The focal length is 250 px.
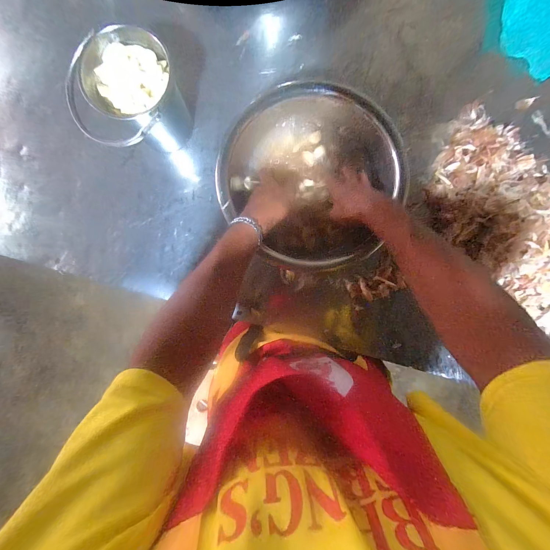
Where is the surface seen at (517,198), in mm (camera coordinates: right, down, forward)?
(411, -130, 427)

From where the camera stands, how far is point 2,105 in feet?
1.660

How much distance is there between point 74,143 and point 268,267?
17.79 inches

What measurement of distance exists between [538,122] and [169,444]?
802 millimetres

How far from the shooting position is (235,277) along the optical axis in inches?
12.77

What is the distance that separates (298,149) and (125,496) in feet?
1.623

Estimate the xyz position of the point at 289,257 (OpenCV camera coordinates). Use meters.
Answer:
(0.027, -0.032, 0.474)

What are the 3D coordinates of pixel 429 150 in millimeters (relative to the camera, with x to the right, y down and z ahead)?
(299, -240, 487)

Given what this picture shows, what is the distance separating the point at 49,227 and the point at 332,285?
0.570 m

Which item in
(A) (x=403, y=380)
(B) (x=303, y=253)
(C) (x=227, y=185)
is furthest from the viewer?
(A) (x=403, y=380)

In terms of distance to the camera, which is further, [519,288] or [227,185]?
[519,288]

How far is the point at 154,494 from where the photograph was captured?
171 millimetres

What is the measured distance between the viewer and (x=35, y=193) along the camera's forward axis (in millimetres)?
499

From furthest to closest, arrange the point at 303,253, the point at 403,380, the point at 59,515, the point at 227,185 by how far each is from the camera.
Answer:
the point at 403,380 > the point at 303,253 > the point at 227,185 > the point at 59,515

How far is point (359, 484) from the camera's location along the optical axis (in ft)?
0.576

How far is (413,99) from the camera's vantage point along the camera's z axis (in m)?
0.495

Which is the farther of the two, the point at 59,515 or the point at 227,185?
the point at 227,185

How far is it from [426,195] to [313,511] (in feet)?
1.729

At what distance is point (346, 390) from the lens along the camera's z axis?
0.275m

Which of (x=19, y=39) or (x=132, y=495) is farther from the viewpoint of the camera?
(x=19, y=39)

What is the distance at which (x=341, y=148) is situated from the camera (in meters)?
0.462

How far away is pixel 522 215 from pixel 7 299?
87.5cm

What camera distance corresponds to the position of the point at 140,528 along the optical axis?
0.151 metres
